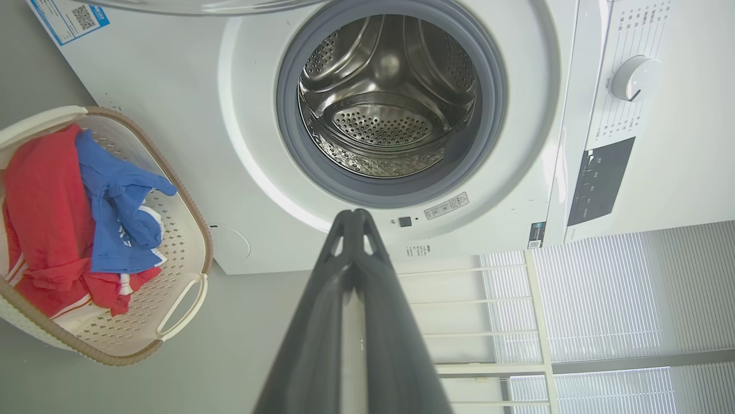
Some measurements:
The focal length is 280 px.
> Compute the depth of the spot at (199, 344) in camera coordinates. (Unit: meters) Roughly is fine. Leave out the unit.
0.62
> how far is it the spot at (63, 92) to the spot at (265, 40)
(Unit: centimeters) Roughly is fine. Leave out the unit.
34
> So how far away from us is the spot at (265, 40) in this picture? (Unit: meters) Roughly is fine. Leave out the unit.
0.38
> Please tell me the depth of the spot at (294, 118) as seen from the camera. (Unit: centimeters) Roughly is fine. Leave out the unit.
45
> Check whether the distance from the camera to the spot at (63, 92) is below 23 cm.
no
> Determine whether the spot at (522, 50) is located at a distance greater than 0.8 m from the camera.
no
